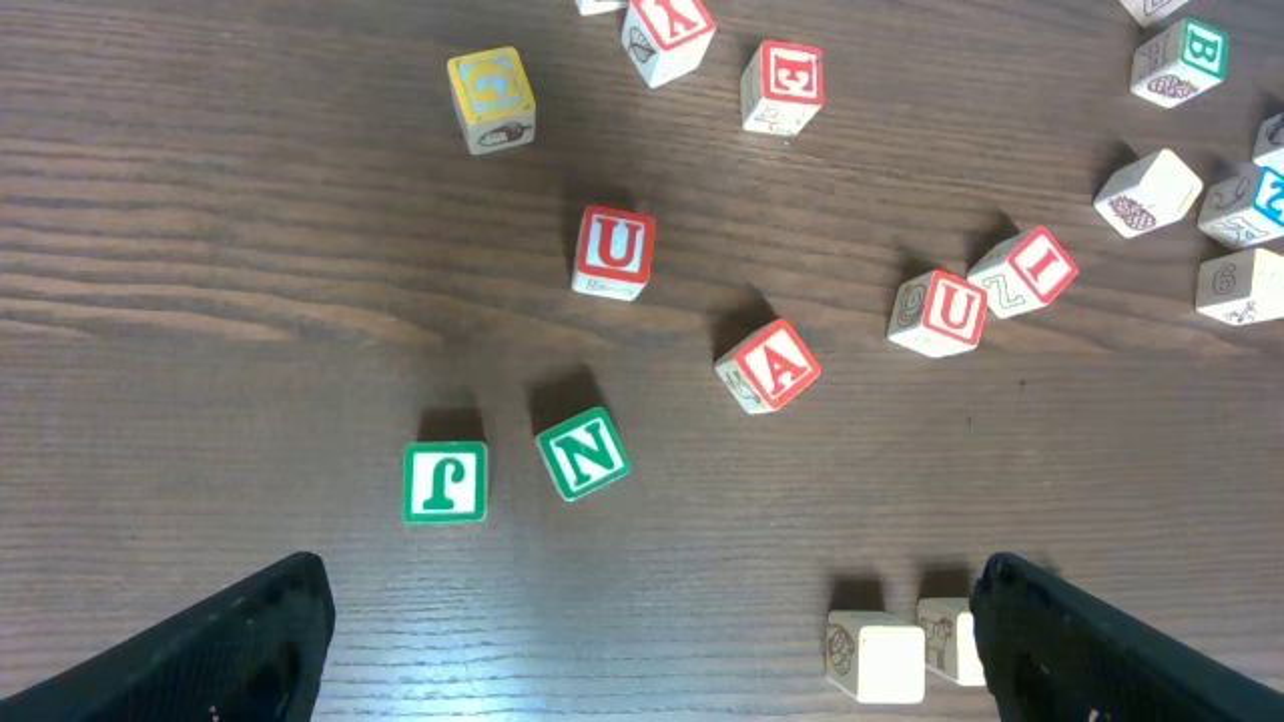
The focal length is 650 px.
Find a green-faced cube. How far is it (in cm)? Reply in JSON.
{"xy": [444, 464], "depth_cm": 24.9}
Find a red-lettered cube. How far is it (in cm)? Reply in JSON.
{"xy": [769, 368], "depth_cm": 27.9}
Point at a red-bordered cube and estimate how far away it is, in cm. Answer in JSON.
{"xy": [616, 231], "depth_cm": 27.5}
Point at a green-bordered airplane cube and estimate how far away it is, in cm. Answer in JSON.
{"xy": [1184, 59], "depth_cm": 35.1}
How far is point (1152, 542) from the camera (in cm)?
33.9
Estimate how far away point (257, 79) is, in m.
0.287
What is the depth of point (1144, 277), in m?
0.362
